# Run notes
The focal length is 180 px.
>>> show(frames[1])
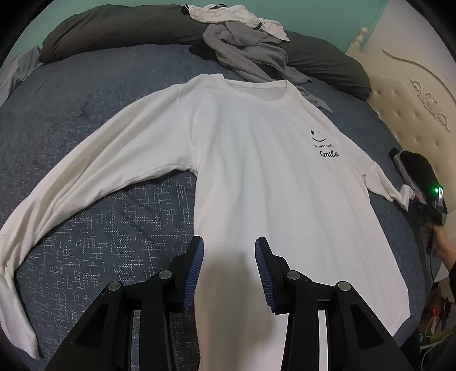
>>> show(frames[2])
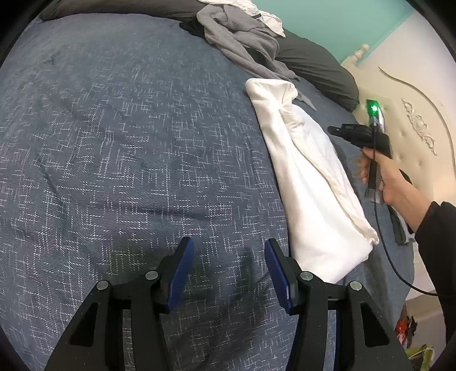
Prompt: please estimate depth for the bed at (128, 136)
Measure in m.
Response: 0.130 m.

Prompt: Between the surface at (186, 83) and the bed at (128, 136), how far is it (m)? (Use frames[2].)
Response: It's about 0.137 m.

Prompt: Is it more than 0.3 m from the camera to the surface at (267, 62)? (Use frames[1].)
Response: Yes.

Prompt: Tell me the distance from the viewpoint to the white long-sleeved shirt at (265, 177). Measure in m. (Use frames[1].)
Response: Maybe 0.221 m.

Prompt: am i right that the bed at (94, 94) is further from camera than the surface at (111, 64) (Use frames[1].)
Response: No.

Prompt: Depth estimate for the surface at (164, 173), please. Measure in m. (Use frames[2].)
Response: The camera is 0.136 m from the surface at (164, 173).

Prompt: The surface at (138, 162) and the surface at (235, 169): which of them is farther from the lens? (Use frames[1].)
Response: The surface at (235, 169) is farther.

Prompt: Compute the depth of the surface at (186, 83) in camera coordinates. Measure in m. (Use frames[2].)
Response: About 0.210 m.

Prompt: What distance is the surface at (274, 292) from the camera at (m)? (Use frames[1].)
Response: Depth: 0.069 m.

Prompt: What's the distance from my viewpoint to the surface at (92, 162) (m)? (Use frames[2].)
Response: 0.104 m or so.

